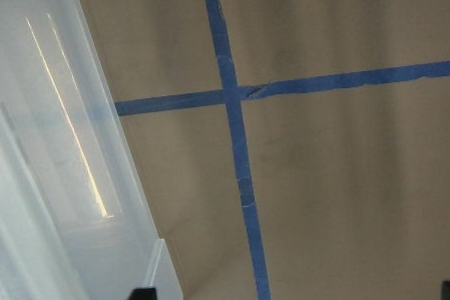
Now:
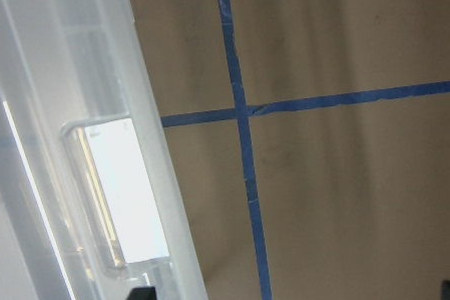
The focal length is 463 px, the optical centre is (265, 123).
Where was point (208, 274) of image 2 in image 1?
[195, 288]
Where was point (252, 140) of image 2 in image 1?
[246, 131]
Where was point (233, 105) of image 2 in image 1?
[219, 86]
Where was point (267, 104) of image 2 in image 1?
[266, 85]
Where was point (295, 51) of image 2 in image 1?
[305, 11]
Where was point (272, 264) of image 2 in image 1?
[273, 277]
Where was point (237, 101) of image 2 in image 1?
[225, 81]
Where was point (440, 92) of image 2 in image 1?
out of view
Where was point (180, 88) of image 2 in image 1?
[146, 63]
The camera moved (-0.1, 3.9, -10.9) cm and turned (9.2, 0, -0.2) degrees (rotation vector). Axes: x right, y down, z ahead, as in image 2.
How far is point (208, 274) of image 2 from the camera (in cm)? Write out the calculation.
Match in image 1: (195, 288)
Lens distortion: small
Corrected for the turn = (195, 288) rotated by (-9.2, 0, 0.2) degrees = (189, 377)
Shift in y = 377 − 274 = 103 px
Pixels from centre = 377 − 123 = 254 px
Depth = (focal length × move down − pixels from centre × move ahead) / shift = (463 × 3.9 − 254 × (-10.9)) / 103 = (1805.7 − (-2768.6)) / 103 = 4574.3 / 103 = 44.4 cm
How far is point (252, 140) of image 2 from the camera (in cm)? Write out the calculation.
Match in image 1: (246, 131)
Lens distortion: small
Corrected for the turn = (246, 131) rotated by (-9.2, 0, 0.2) degrees = (246, 206)
Shift in y = 206 − 140 = 66 px
Pixels from centre = 206 − 123 = 83 px
Depth = (focal length × move down − pixels from centre × move ahead) / shift = (463 × 3.9 − 83 × (-10.9)) / 66 = (1805.7 − (-904.7)) / 66 = 2710.4 / 66 = 41.1 cm
